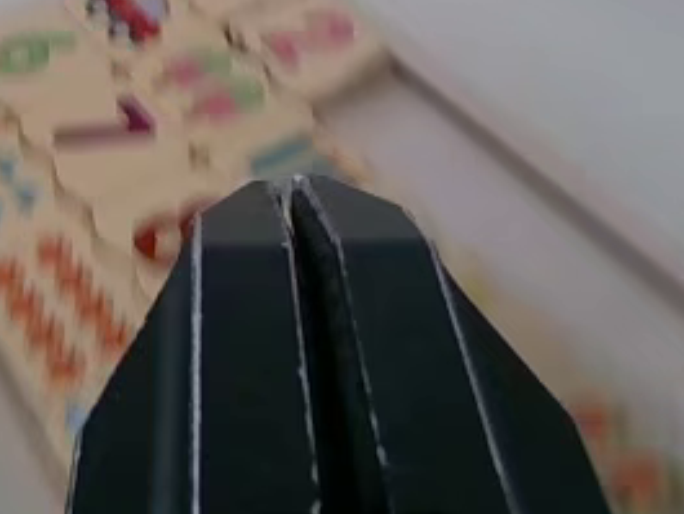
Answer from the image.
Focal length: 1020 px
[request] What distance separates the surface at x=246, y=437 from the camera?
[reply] I'd estimate 6.3cm.
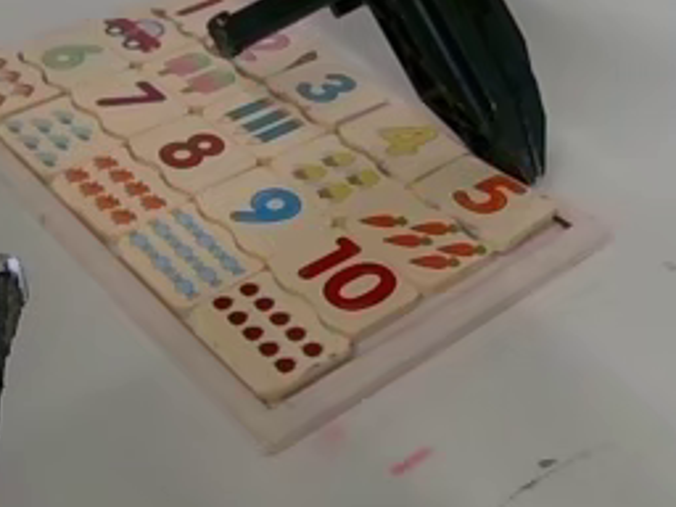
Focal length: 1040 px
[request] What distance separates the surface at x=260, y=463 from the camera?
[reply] I'd estimate 23.6cm.
